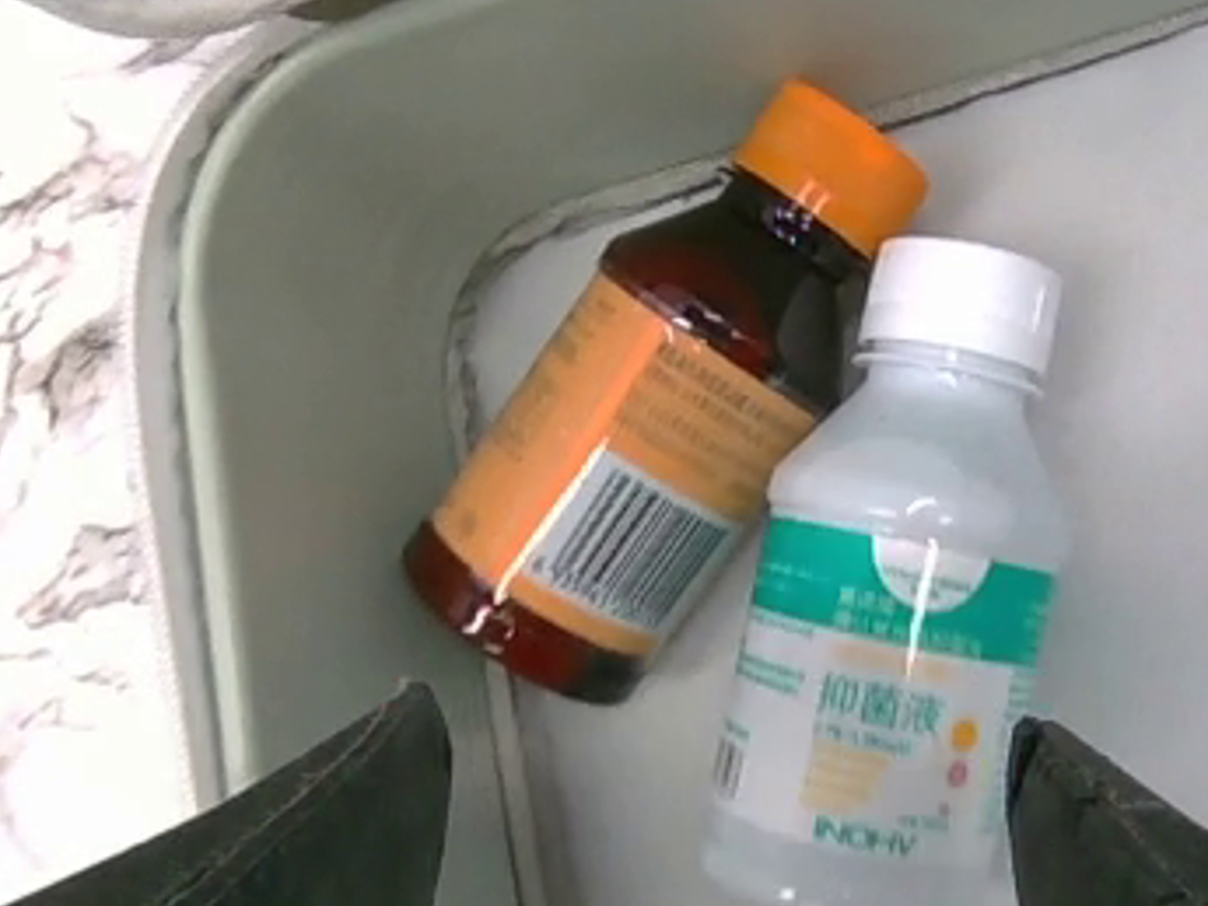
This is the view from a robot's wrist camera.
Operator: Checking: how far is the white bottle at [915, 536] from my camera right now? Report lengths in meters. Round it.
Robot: 0.19 meters
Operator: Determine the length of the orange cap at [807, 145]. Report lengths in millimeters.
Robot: 27 millimeters
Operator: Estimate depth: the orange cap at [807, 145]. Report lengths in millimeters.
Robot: 203 millimeters
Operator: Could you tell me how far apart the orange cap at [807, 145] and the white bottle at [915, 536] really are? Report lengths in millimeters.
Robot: 62 millimeters
